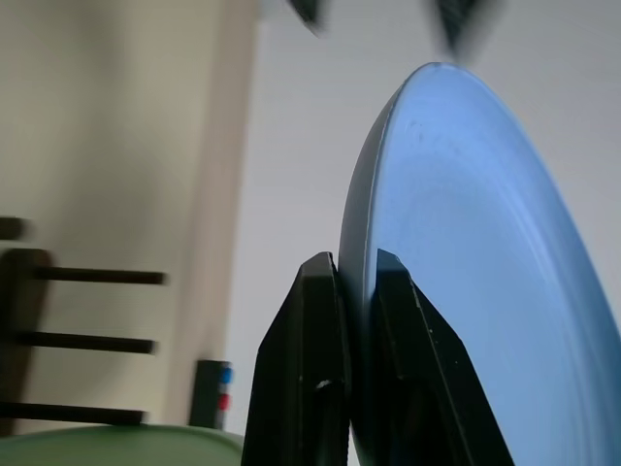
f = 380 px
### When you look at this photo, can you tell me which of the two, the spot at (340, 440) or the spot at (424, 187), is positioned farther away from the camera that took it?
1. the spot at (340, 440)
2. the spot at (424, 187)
2

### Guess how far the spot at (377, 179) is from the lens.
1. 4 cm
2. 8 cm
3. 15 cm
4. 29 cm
2

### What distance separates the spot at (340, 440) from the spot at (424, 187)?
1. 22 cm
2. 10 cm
2

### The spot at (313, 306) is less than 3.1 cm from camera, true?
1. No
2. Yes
1

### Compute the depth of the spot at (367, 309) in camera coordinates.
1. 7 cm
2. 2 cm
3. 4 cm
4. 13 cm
1

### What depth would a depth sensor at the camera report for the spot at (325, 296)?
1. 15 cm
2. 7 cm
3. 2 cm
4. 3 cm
2

